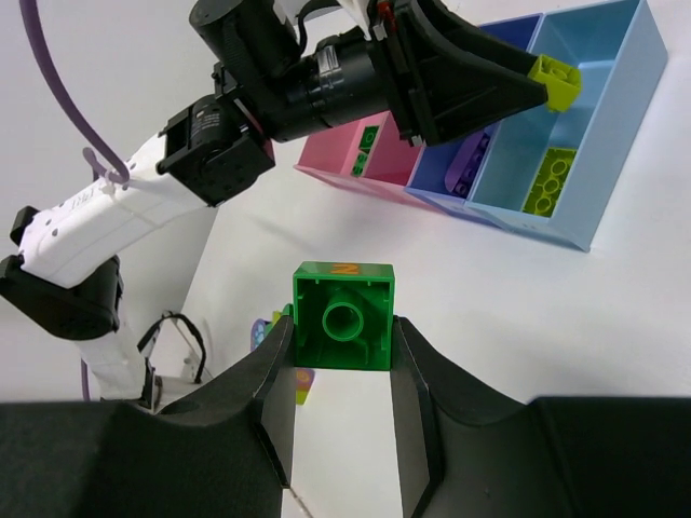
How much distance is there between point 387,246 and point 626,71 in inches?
11.14

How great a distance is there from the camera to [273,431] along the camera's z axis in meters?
0.084

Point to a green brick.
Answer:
(342, 308)

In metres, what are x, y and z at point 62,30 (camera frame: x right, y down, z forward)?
(-0.534, -0.428, 0.771)

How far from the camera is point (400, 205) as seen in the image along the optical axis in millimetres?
506

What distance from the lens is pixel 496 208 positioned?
1.047 ft

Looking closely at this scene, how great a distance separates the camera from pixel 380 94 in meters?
0.296

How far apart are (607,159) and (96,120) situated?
2.954 ft

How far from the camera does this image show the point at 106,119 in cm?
84.7

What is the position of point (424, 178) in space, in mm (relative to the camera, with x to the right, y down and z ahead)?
(69, -82, 408)

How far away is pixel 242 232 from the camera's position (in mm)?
813

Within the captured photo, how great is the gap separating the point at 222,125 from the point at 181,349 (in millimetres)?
663

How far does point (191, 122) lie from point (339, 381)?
32.1 cm

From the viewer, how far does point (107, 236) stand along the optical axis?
378 millimetres

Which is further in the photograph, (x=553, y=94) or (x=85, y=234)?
(x=85, y=234)

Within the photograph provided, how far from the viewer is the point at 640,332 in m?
0.292

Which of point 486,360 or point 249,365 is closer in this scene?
point 249,365
